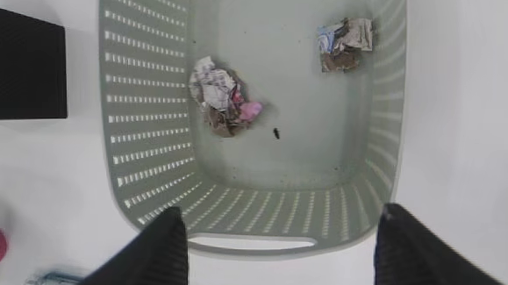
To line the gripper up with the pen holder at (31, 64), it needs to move 17 centimetres left.
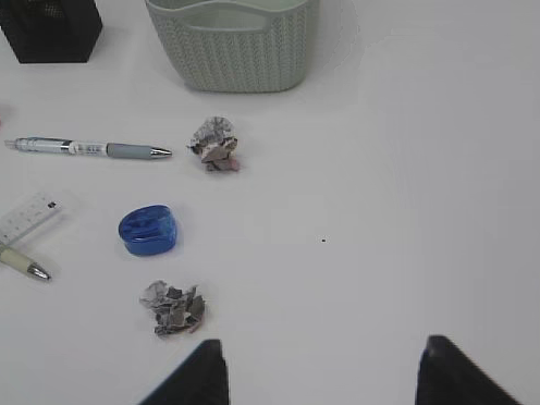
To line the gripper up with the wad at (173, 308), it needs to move 10 centimetres left.
